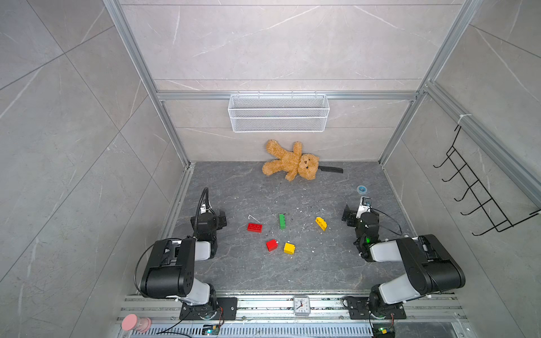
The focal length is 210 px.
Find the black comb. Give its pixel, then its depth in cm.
(332, 169), 119.6 cm
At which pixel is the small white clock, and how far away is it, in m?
(302, 304), 0.747 m
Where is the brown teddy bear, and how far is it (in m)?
(294, 162), 1.134 m
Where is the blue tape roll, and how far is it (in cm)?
(361, 189), 110.3 cm
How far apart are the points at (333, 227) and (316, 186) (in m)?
0.248
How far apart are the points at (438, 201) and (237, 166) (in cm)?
98.9
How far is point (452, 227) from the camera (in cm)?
78.6
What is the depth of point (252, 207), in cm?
103.6
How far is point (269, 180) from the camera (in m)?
1.150
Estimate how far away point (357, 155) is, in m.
1.245
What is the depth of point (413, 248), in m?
0.494
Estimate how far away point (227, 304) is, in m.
0.758
